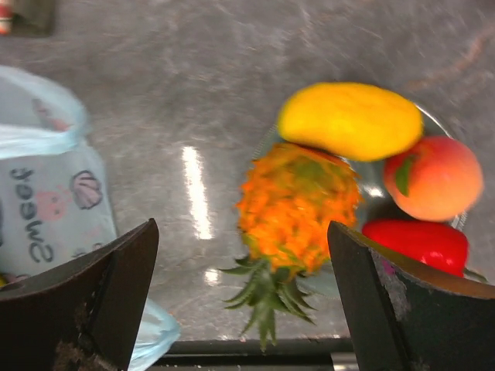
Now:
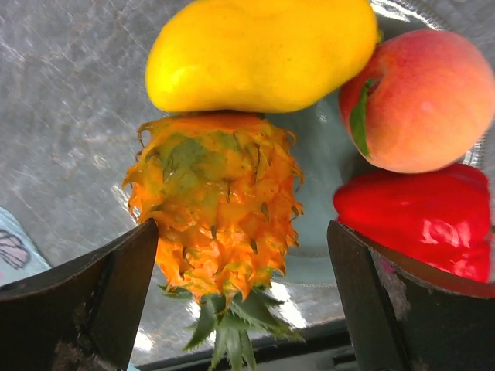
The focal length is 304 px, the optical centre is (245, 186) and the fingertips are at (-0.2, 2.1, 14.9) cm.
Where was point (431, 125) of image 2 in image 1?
[446, 188]
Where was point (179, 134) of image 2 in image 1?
[304, 157]
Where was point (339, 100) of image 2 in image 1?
[385, 165]
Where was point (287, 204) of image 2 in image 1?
[347, 221]
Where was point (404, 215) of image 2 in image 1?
[412, 244]
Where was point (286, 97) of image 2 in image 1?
[363, 151]
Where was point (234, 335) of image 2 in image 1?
[267, 310]
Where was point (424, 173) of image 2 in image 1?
[429, 221]
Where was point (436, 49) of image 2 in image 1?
[455, 148]
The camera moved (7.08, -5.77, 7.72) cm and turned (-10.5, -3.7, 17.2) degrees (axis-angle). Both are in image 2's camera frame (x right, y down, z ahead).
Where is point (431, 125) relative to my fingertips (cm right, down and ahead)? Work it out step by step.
Match in image 1: (446, 188)
Lens distortion: small
With the camera's turn undone = (446, 188) rotated by (10.5, 3.7, -17.2) degrees = (465, 63)
Disparity in y = 63 - 125 = -62 px
Pixels from centre = 63 - 186 = -123 px
Depth = (focal length * move down - pixels from centre * move ahead) / disparity = (304 * (-5.77) - (-123) * 7.72) / (-62) = (-1754.08 - (-949.56)) / (-62) = -804.52 / (-62) = 13.0 cm
Right of the camera = (x - centre x) * depth / focal length = (431 - 245) * 13.0 / 304 = 8.0 cm
Down from the camera = (y - centre y) * depth / focal length = (125 - 186) * 13.0 / 304 = -2.6 cm
From the fingertips = (right, down, depth) - fingertips = (8.0, -2.6, 13.0) - (-0.2, 2.1, 14.9) = (8.2, -4.7, -1.9) cm
Is that point where the fingertips would close? no
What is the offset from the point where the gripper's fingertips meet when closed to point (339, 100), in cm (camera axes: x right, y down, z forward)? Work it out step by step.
Match in image 1: (385, 165)
Lens distortion: small
With the camera's turn undone = (385, 165) rotated by (10.5, 3.7, -17.2) degrees = (394, 59)
Disparity in x = 394 - 339 = 55 px
Pixels from centre = 394 - 245 = 149 px
Depth = (focal length * move right - pixels from centre * move ahead) / disparity = (304 * 7.08 - 149 * 7.72) / 55 = (2152.32 - 1150.28) / 55 = 1002.04 / 55 = 18.2 cm
Right of the camera = (x - centre x) * depth / focal length = (339 - 245) * 18.2 / 304 = 5.6 cm
Down from the camera = (y - centre y) * depth / focal length = (100 - 186) * 18.2 / 304 = -5.1 cm
From the fingertips = (right, down, depth) - fingertips = (5.6, -5.1, 18.2) - (-0.2, 2.1, 14.9) = (5.8, -7.2, 3.3) cm
Is that point where the fingertips would close? no
